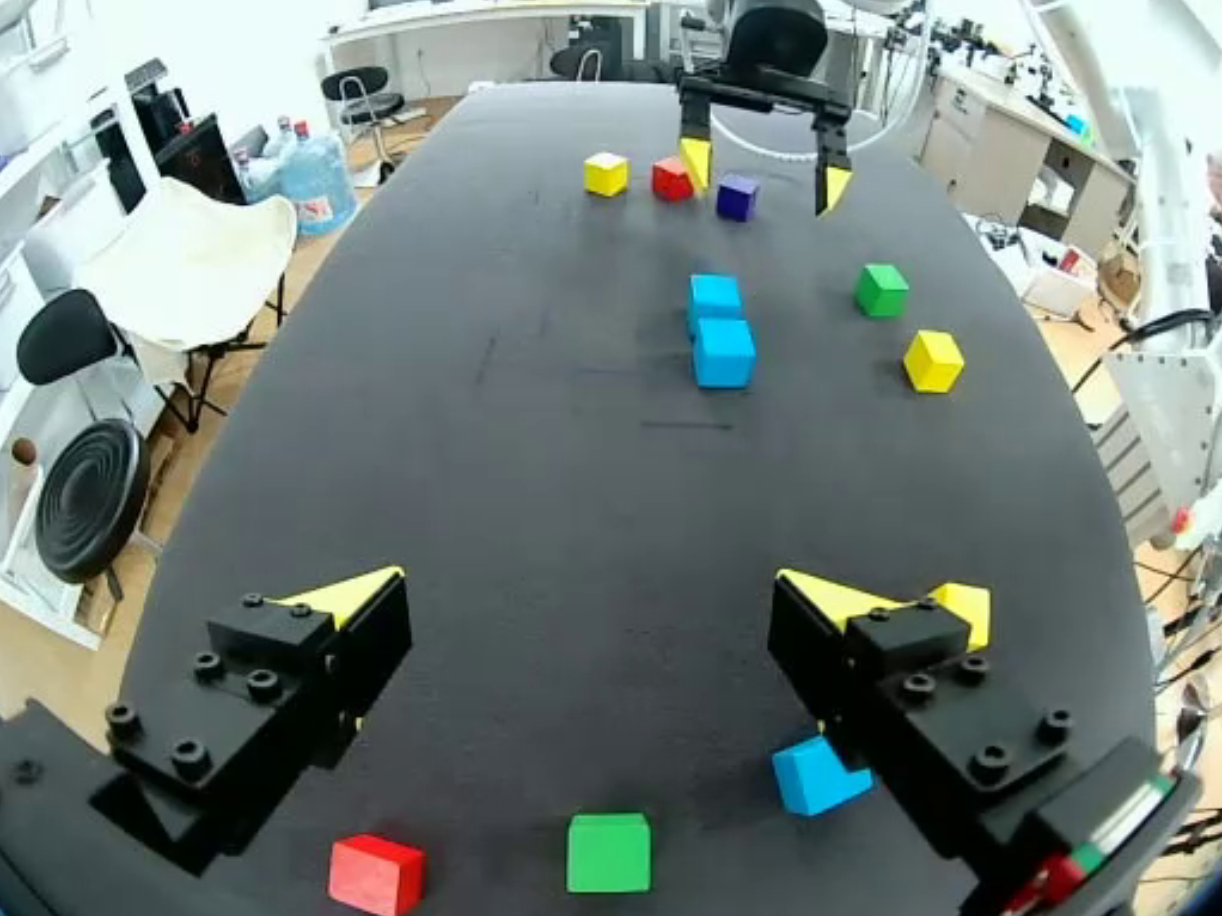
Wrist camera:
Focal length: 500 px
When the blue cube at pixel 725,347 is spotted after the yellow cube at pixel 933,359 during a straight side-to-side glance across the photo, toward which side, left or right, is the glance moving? Left.
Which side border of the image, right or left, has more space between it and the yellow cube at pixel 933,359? Left.
